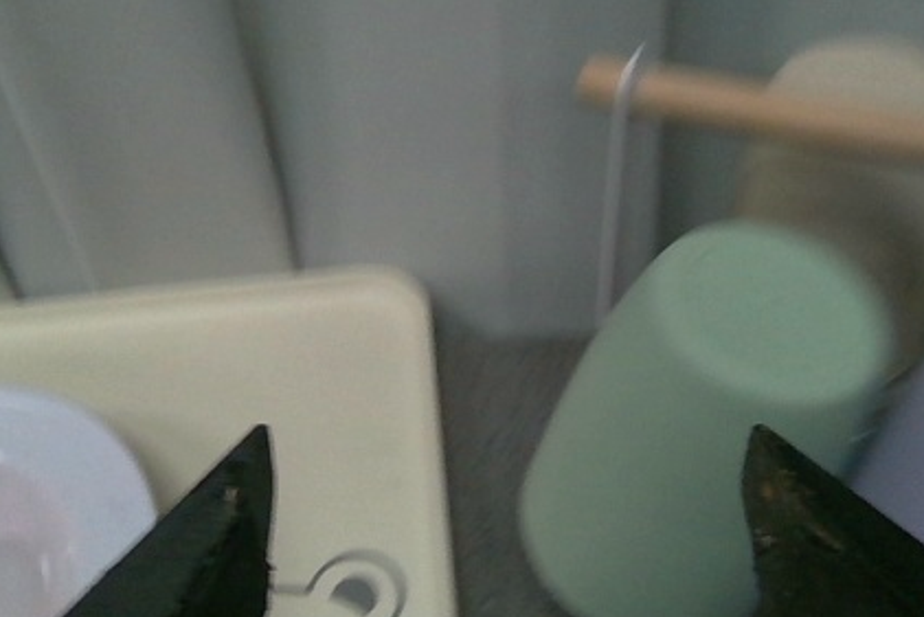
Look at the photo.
**Q: how far are the fingertips from the pale green cup located at (692, 427)? Roughly is fine. Reply in plain English.**
The pale green cup located at (692, 427) is located 102 mm from the end effector's fingertips.

